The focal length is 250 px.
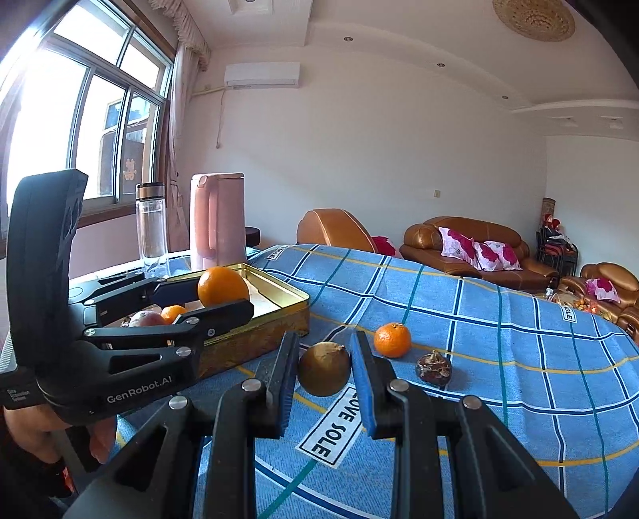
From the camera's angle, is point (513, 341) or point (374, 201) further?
point (374, 201)

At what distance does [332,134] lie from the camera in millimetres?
2282

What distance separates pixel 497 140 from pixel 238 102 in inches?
134.02

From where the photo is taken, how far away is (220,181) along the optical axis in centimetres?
43.9

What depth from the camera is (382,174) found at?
248.6 cm

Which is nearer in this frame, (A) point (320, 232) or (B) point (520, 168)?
(A) point (320, 232)

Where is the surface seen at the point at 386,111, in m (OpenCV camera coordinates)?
(0.720, -1.825, 2.239)

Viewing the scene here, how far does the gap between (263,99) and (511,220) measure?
3646 millimetres

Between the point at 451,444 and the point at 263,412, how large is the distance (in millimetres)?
62

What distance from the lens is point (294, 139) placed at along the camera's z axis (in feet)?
7.413

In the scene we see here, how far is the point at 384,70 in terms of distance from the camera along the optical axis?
2.042 metres

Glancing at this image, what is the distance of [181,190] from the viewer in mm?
2140

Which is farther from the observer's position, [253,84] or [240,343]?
[253,84]

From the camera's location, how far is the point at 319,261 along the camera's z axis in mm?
497

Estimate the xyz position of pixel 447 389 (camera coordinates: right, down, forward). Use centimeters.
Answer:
(13.6, 12.5, 22.0)

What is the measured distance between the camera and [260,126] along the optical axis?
7.101 ft

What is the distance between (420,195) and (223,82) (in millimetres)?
2602

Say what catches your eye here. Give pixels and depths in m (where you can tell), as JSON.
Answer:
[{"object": "pink kettle", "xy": [217, 220], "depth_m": 0.460}, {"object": "pinkish round fruit", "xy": [147, 318], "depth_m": 0.220}, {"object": "small orange fruit", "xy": [174, 311]}, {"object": "tin", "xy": [280, 319], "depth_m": 0.282}, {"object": "dark withered fruit", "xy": [434, 367], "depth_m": 0.226}, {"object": "brown round fruit", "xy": [324, 367], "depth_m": 0.108}]
